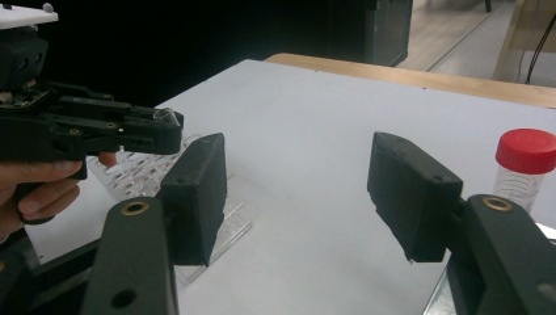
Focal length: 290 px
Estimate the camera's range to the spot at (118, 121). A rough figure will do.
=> Maybe 9 inches.
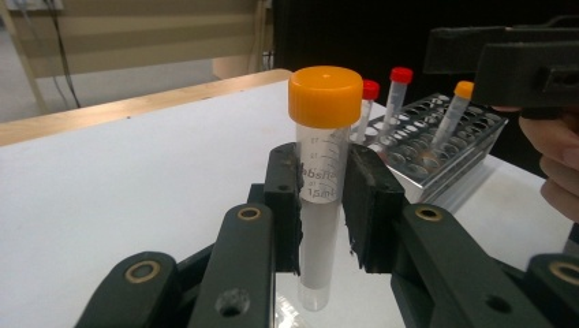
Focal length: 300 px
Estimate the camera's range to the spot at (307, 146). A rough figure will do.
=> Maybe 3 inches.
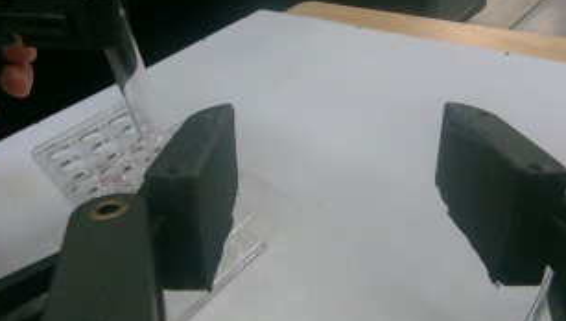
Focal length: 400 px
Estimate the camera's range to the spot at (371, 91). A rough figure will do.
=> Maybe 16 inches.
